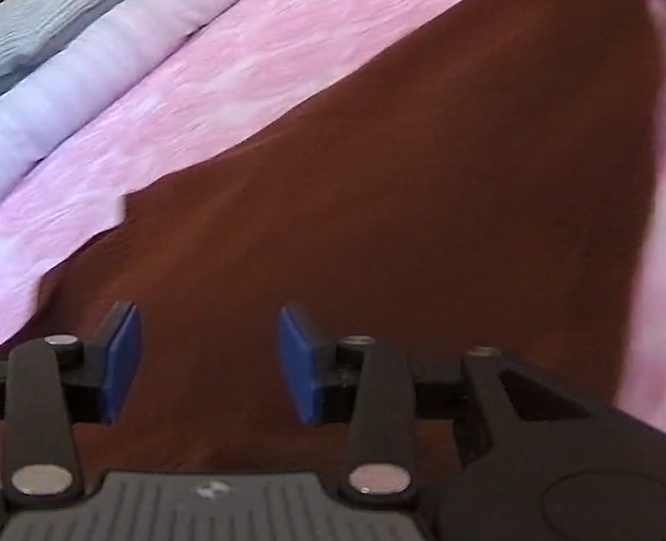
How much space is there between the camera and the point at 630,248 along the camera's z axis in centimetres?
22.4

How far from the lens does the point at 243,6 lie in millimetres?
837

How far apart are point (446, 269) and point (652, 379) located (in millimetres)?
102

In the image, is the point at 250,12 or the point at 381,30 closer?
the point at 381,30

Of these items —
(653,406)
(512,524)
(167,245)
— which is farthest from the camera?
(167,245)

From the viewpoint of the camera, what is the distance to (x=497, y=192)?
269 mm

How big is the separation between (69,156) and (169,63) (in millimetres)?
213

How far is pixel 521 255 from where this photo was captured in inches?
9.42

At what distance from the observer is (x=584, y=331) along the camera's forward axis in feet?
0.68

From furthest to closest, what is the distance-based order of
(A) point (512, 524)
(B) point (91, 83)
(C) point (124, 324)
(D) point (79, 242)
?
(B) point (91, 83), (D) point (79, 242), (C) point (124, 324), (A) point (512, 524)

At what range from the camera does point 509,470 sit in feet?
0.23

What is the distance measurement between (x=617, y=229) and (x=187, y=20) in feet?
2.51

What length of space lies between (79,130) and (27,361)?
763mm

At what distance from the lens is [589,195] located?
0.25 meters

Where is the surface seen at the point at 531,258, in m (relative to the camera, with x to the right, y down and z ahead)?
(0.086, -0.003, 0.238)

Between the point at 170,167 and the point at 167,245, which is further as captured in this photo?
the point at 170,167

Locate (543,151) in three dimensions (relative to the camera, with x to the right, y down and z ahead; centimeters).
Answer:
(10.8, -5.5, 27.4)

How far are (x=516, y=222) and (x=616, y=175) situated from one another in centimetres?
5.6

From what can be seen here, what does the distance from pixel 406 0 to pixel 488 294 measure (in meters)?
0.44

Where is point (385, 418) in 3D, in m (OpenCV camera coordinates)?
(0.008, 0.021, 0.082)

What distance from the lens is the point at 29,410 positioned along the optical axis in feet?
0.24

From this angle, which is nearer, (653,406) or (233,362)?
(653,406)

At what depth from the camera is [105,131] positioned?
2.295ft
